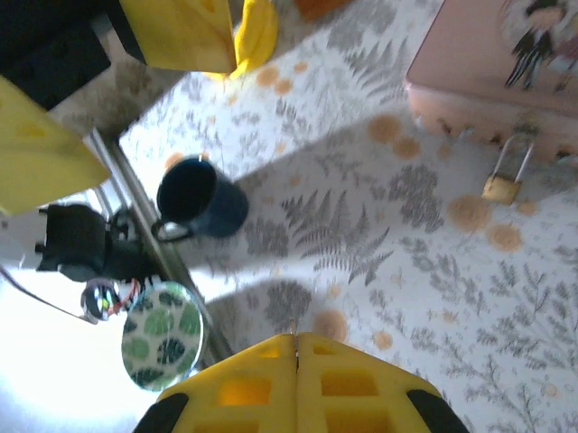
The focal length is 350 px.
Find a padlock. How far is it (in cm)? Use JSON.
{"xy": [500, 188], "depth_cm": 35.1}
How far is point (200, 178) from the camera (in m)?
0.462
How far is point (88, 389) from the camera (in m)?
0.491
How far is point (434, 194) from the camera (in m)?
0.394
